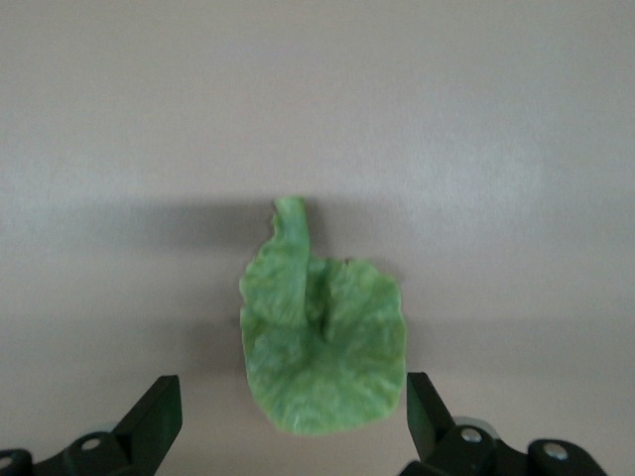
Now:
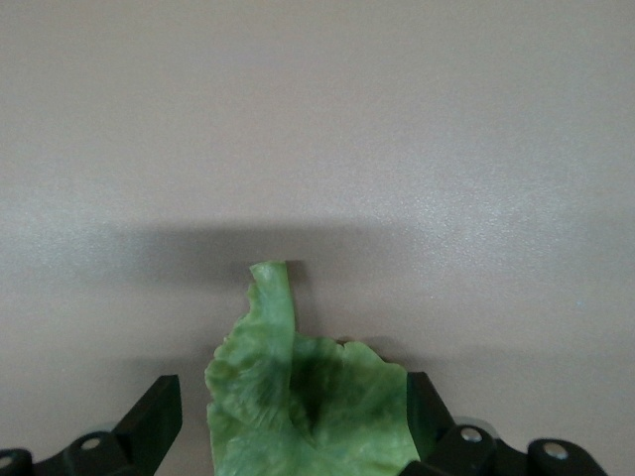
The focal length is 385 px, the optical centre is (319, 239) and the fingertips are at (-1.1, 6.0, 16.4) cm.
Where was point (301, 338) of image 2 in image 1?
[314, 258]
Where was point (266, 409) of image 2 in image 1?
[287, 310]
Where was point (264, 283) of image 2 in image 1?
[286, 213]
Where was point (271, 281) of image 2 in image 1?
[291, 211]
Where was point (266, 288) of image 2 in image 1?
[287, 217]
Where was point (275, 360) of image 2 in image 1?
[294, 273]
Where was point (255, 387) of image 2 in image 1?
[278, 293]
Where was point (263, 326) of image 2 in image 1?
[285, 247]
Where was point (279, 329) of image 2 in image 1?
[297, 250]
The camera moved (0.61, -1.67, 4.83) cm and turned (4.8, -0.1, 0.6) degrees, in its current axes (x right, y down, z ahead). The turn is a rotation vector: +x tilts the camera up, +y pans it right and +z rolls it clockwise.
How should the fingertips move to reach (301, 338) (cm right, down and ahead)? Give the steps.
In image 1: (314, 258)
Lens distortion: small
Without the rotation = (314, 258) rotated by (-4.8, 0.1, -0.6) degrees = (315, 291)
Disparity in y = 291 - 338 = -47 px
Pixels from centre = 291 - 239 = 52 px
Depth = (focal length * move down - pixels from centre * move ahead) / disparity = (385 * (-1.67) - 52 * 4.83) / (-47) = (-642.95 - 251.16) / (-47) = -894.11 / (-47) = 19.0 cm
Right of the camera = (x - centre x) * depth / focal length = (301 - 319) * 19.0 / 385 = -0.9 cm
Down from the camera = (y - centre y) * depth / focal length = (338 - 239) * 19.0 / 385 = 4.9 cm
From the fingertips = (right, down, depth) - fingertips = (-0.9, 4.9, 19.0) - (-1.1, 6.0, 16.4) = (0.2, -1.1, 2.6) cm
Between the fingers? no
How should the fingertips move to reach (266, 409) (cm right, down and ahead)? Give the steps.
In image 1: (287, 310)
Lens distortion: small
Without the rotation = (287, 310) rotated by (-4.8, 0.1, -0.6) degrees = (288, 344)
Disparity in y = 344 - 409 = -65 px
Pixels from centre = 344 - 239 = 105 px
Depth = (focal length * move down - pixels from centre * move ahead) / disparity = (385 * (-1.67) - 105 * 4.83) / (-65) = (-642.95 - 507.15) / (-65) = -1150.1 / (-65) = 17.7 cm
Right of the camera = (x - centre x) * depth / focal length = (266 - 319) * 17.7 / 385 = -2.4 cm
Down from the camera = (y - centre y) * depth / focal length = (409 - 239) * 17.7 / 385 = 7.8 cm
From the fingertips = (right, down, depth) - fingertips = (-2.4, 7.8, 17.7) - (-1.1, 6.0, 16.4) = (-1.3, 1.8, 1.3) cm
Between the fingers? no
